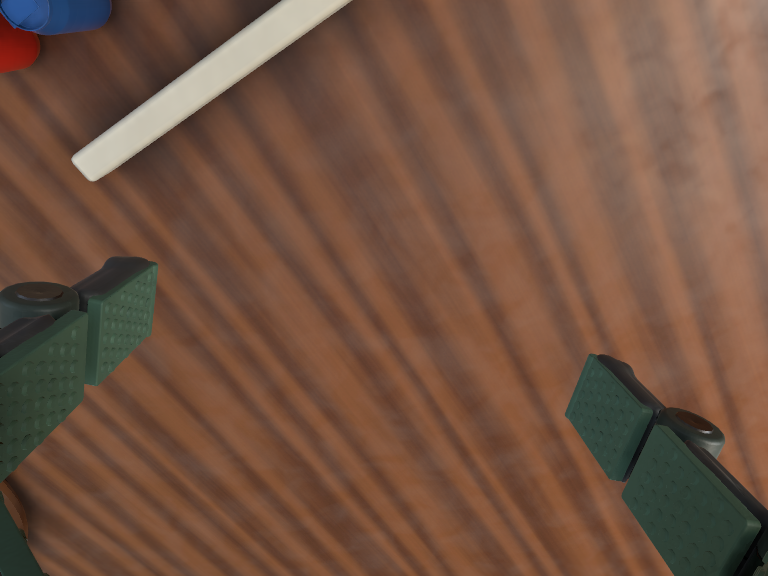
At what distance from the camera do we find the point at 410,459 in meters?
0.637

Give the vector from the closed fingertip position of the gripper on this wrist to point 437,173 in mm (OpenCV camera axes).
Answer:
(50, -119, 295)

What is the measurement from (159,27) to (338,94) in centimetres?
14.7

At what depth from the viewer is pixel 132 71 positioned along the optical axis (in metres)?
0.429

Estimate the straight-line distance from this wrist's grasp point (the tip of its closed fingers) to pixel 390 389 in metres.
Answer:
0.426

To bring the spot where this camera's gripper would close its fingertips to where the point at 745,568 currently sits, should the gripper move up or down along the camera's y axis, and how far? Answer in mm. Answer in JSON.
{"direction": "down", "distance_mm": 40}

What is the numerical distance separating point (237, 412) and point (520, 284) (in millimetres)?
349

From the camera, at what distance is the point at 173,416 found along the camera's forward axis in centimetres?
61.2

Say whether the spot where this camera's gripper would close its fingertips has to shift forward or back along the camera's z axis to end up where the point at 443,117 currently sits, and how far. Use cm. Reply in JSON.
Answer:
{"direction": "forward", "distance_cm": 27.1}

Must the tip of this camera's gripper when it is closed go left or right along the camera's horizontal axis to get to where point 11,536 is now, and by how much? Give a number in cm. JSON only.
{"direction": "left", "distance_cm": 4.3}

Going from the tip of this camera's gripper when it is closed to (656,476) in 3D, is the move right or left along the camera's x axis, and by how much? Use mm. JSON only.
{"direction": "right", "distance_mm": 71}

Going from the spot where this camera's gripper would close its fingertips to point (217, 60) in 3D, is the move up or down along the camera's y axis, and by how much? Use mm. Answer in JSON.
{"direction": "up", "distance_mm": 185}

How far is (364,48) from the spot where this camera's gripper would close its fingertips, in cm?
32.3

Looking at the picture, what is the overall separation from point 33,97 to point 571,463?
66.8cm

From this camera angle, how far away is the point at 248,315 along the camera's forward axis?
541 millimetres

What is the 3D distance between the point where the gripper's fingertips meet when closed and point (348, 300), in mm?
362

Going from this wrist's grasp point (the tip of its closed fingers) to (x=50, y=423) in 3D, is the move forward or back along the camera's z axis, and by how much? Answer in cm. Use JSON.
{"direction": "back", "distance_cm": 5.7}

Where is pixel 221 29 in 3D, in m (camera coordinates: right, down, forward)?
(-0.127, -0.203, 0.412)

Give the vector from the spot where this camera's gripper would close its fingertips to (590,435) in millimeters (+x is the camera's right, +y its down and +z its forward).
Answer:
(66, 28, -8)

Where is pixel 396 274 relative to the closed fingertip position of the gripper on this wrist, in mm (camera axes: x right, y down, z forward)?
(15, -31, 345)
